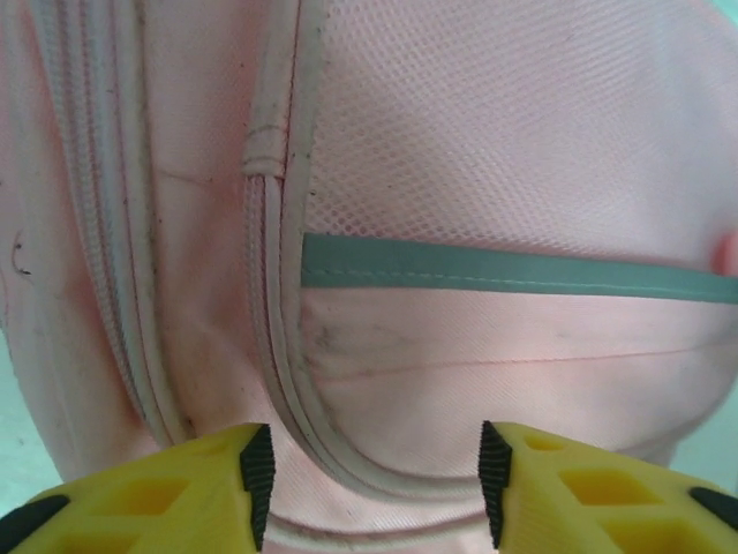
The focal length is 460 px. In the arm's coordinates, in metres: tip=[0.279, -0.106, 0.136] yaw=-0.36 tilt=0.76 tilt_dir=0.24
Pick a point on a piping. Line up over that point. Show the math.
Piping: pixel (277, 346)
Where the gripper would land: (353, 432)
Offset right in the image ≈ -0.018 m
Offset up in the image ≈ 0.021 m
Image right, in the arm's axes = (cos(yaw), sin(yaw)) = (cos(-0.36), sin(-0.36)) = (0.936, -0.352)
Image up, in the arm's axes = (-sin(yaw), cos(yaw)) = (0.352, 0.936)
Move = offset right × image right + offset up × image up = -0.018 × (0.936, -0.352) + 0.021 × (0.352, 0.936) = (-0.009, 0.026) m
New position = tip + move = (0.279, -0.106) + (-0.009, 0.026) = (0.270, -0.080) m
Length of the move = √((-0.009)² + 0.026²) = 0.028 m
Lined up before the move (within 0.02 m)? 0.028 ≥ 0.02, so no
